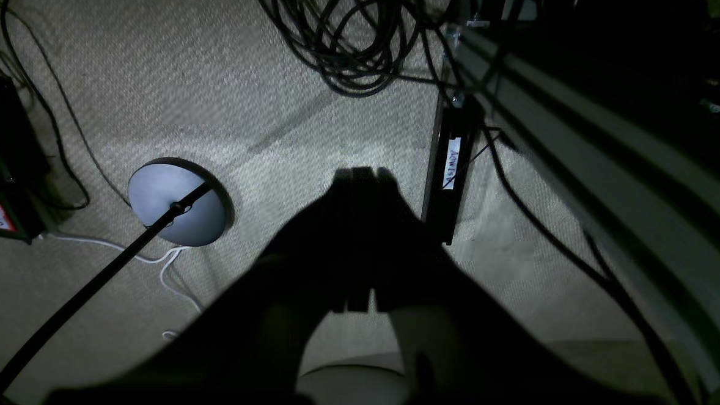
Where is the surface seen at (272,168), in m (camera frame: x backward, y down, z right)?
(-0.787, -0.079, -0.206)

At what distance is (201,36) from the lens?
656mm

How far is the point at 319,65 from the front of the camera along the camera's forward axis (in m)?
0.663

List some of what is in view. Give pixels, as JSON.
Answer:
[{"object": "black box", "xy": [449, 171]}]

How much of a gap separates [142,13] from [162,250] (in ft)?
1.980

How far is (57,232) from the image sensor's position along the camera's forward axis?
945 millimetres

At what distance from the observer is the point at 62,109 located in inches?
29.98

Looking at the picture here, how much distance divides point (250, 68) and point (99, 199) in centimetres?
56.8

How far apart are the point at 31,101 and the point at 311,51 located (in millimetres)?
665

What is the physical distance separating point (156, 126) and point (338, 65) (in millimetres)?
440

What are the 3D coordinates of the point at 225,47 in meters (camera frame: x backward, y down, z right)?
(-0.662, -0.304, -0.264)

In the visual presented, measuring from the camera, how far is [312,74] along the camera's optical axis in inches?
26.48

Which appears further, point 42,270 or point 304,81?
point 42,270

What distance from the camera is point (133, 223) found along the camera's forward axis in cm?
90.4

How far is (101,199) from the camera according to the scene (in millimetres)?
873

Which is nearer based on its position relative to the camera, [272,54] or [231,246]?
[272,54]

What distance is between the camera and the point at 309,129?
73.1cm

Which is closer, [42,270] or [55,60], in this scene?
[55,60]
